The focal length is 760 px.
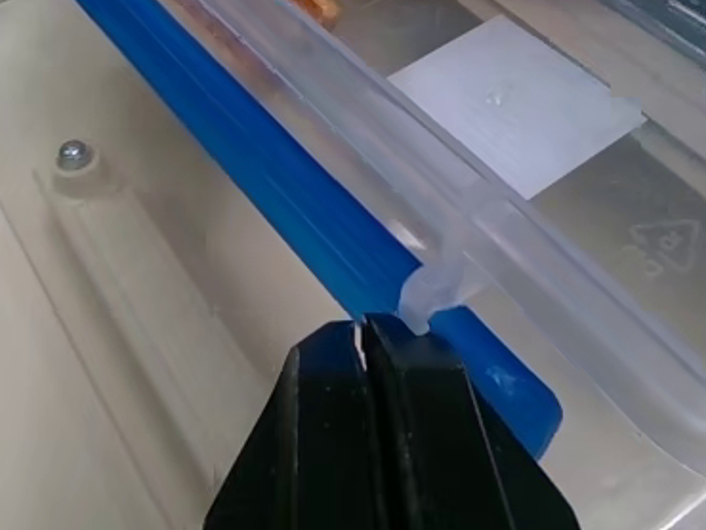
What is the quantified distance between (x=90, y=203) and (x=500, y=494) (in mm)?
171

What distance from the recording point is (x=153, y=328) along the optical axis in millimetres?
183

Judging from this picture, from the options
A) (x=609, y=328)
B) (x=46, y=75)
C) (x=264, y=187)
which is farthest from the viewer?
(x=46, y=75)

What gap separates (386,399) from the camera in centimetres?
7.3

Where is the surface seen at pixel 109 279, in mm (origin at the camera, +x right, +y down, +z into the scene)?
(-63, 3, 192)

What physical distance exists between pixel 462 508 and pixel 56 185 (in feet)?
0.595

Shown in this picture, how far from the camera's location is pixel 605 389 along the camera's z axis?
0.300 ft

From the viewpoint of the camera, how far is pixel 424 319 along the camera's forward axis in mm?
97

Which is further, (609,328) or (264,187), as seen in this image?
(264,187)

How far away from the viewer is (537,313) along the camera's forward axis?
0.098 meters

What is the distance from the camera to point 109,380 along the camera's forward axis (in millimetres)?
176

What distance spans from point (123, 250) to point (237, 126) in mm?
86

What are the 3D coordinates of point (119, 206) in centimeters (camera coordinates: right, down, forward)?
(-6.4, -1.6, 20.5)

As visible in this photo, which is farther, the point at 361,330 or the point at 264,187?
the point at 264,187

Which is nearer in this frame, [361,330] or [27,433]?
[361,330]

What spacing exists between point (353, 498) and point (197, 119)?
3.22 inches

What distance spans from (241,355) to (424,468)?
0.117m

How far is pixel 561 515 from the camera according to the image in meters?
0.063

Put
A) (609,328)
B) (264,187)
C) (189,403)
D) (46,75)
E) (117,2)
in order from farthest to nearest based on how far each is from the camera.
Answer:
(46,75), (189,403), (117,2), (264,187), (609,328)

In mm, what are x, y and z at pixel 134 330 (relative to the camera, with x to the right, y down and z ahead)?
(-54, 16, 183)

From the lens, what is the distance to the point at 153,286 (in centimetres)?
18.9

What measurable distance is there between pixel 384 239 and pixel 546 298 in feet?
0.078

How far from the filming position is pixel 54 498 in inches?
6.32
